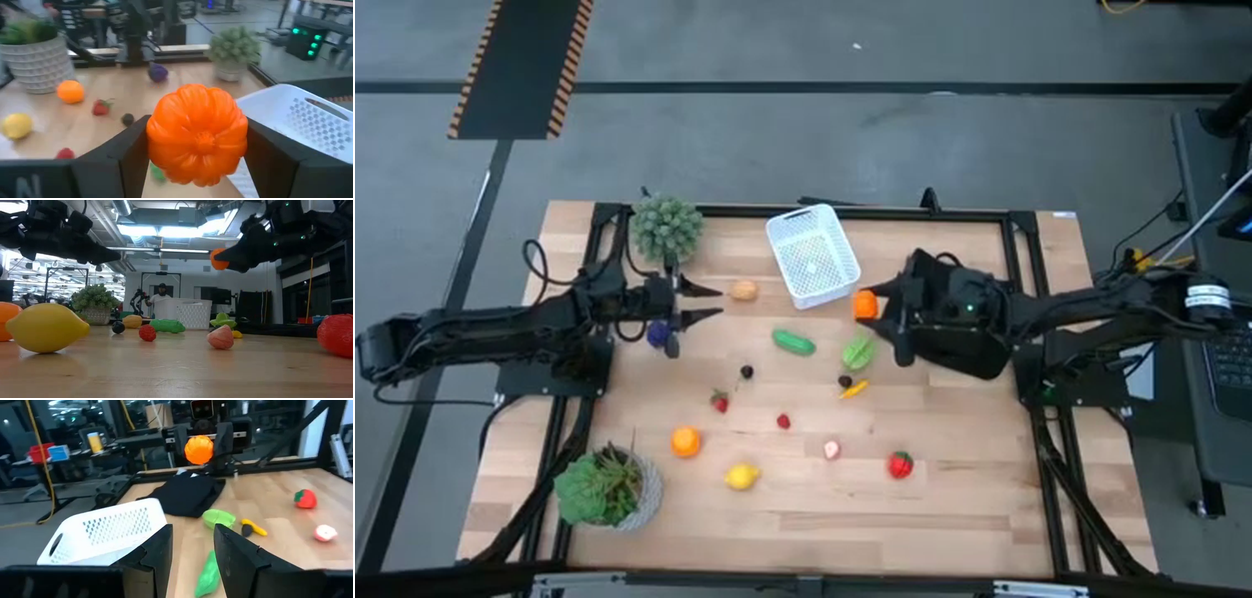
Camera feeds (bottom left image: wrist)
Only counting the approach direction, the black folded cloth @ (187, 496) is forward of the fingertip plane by 40 centimetres.
